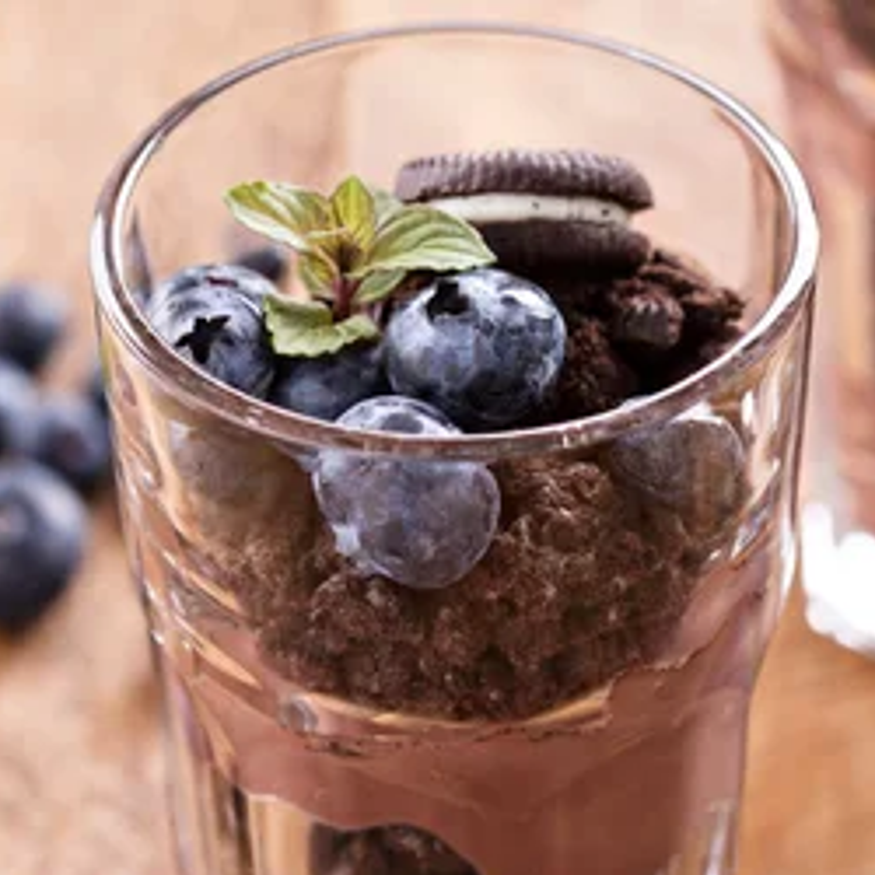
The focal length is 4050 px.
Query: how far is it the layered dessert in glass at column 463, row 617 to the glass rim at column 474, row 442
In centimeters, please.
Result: 1.8 centimeters
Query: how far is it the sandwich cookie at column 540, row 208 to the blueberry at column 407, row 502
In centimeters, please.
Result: 4.2 centimeters
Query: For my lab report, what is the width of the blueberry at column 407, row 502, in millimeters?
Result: 19 millimeters
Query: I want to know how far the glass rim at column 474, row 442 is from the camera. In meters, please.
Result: 0.384 meters
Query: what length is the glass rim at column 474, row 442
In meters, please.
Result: 0.072 meters
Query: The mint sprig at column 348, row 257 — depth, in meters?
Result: 0.406 meters
